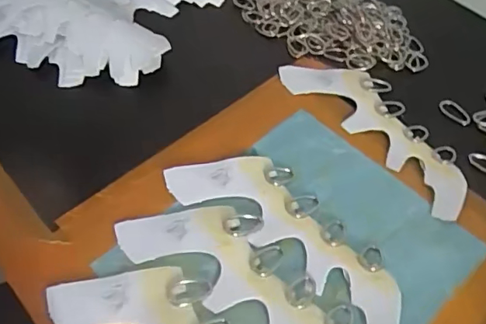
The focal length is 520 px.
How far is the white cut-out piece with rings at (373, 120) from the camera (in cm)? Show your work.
Edge pixels: (281, 66), (458, 217)
True size: about 22.9 cm
Size in pixels = sqrt((458 - 281)^2 + (217 - 66)^2) = 233 px
Distance = focal length * true size / size in pixels = 520 * 22.9 / 233 = 51.1 cm
